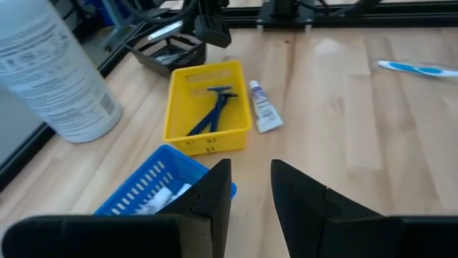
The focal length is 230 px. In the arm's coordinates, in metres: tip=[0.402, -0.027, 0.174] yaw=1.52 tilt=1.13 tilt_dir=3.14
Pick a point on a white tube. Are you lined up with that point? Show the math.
White tube: at (269, 121)
Where the gripper would land, going straight down: below the image
Gap right in the image ≈ 0.031 m
Gap up in the image ≈ 0.192 m
Image right, in the arm's axes = (cos(yaw), sin(yaw)) = (cos(1.52), sin(1.52)) = (0.051, 0.999)
Image up, in the arm's axes = (-sin(yaw), cos(yaw)) = (-0.999, 0.051)
Move = gap right × image right + gap up × image up = 0.031 × (0.051, 0.999) + 0.192 × (-0.999, 0.051) = (-0.190, 0.041) m
Goal = tip + move = (0.402, -0.027) + (-0.190, 0.041) = (0.212, 0.014) m
Length of the move = √((-0.190)² + 0.041²) = 0.194 m
Lined up (within 0.02 m)? 0.194 ≥ 0.02, so no
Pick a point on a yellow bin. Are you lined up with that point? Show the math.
Yellow bin: at (191, 99)
Where the gripper would land, going straight down: below the image
Gap right in the image ≈ -0.097 m
Gap up in the image ≈ 0.262 m
Image right, in the arm's axes = (cos(yaw), sin(yaw)) = (cos(1.52), sin(1.52)) = (0.051, 0.999)
Image up, in the arm's axes = (-sin(yaw), cos(yaw)) = (-0.999, 0.051)
Move = gap right × image right + gap up × image up = -0.097 × (0.051, 0.999) + 0.262 × (-0.999, 0.051) = (-0.267, -0.084) m
Goal = tip + move = (0.402, -0.027) + (-0.267, -0.084) = (0.135, -0.111) m
Length of the move = √((-0.267)² + (-0.084)²) = 0.280 m
Lined up (within 0.02 m)? 0.280 ≥ 0.02, so no
